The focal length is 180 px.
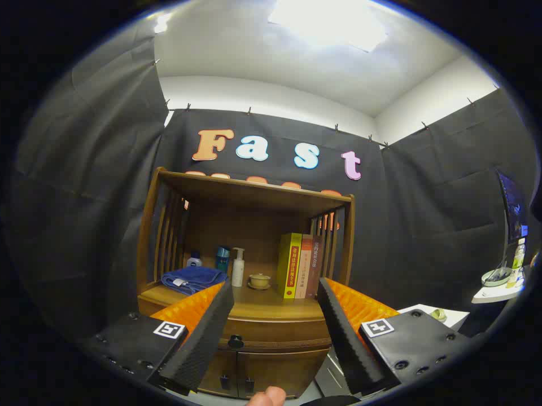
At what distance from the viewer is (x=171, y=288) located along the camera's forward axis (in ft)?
1.524

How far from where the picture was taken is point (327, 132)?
1632 mm

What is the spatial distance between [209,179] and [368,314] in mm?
482

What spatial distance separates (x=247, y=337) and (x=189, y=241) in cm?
53.4

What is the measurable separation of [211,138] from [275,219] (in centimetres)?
101.5

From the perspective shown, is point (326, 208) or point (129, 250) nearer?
point (326, 208)

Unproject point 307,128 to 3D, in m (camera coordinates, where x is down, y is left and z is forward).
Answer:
(-0.815, -0.337, 1.598)

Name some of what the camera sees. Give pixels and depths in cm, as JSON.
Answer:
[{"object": "brown wooden cabinet", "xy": [261, 344], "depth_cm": 33.5}, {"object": "small dark round knob", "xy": [235, 341], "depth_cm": 31.5}, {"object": "wooden countertop", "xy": [272, 307], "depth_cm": 47.2}, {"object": "white pump bottle", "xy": [237, 267], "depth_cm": 69.5}, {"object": "folded blue towel", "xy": [193, 279], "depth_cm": 49.4}, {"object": "small cream-coloured lidded cup", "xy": [259, 280], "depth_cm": 65.3}]

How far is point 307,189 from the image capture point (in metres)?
1.335

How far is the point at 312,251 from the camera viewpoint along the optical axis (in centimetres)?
63.0

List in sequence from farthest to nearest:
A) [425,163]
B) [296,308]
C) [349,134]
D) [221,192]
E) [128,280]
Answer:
[349,134], [425,163], [128,280], [221,192], [296,308]

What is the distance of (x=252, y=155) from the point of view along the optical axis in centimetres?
136.0

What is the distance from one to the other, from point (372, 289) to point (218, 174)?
1530 mm

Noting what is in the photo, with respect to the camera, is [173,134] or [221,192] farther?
[173,134]

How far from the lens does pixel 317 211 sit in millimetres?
695

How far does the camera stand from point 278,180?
51.92 inches

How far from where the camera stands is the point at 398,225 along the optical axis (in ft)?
4.255

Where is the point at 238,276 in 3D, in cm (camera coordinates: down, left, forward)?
(33.7, 13.4, 68.6)
